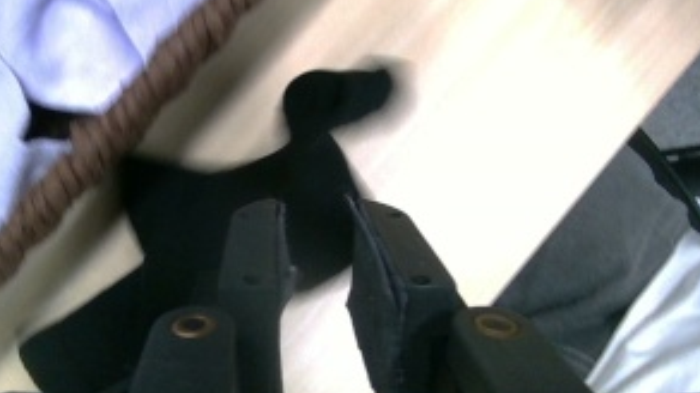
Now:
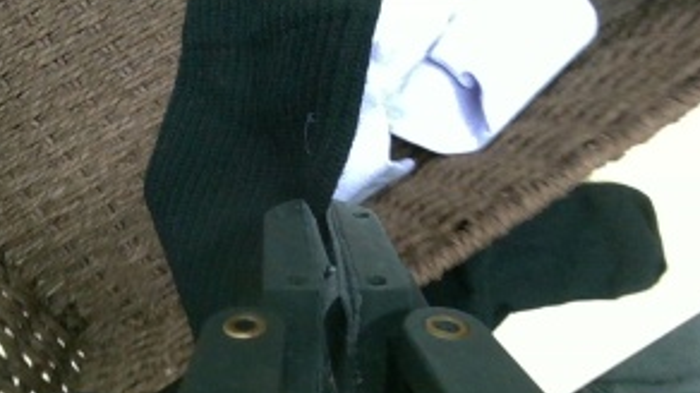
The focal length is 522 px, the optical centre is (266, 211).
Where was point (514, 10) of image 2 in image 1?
out of view
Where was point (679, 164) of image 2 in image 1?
[478, 47]
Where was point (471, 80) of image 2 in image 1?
[106, 1]
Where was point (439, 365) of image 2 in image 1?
on the gripper
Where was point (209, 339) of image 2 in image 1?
on the gripper
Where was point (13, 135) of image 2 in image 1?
out of view
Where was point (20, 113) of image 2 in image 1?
out of view
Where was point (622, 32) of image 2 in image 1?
out of view
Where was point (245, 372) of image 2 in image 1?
on the gripper
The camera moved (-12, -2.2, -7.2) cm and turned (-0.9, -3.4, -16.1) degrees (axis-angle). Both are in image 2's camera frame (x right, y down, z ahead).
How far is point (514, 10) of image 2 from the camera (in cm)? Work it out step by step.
Same point in image 1: out of view, so can't triangulate
Estimated depth: about 25.5 cm
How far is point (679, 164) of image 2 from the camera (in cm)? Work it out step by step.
Same point in image 1: (478, 47)
Lens distortion: small
With the camera's turn undone = (478, 47) rotated by (0.9, 3.4, 16.1) degrees = (556, 105)
Parallax in x = 556 - 679 = -123 px
Pixels from centre = 556 - 266 = 290 px
Depth = (focal length * move right - pixels from centre * move ahead) / parallax = (522 * (-12) - 290 * (-7.2)) / (-123) = (-6264 - (-2088)) / (-123) = -4176 / (-123) = 34.0 cm
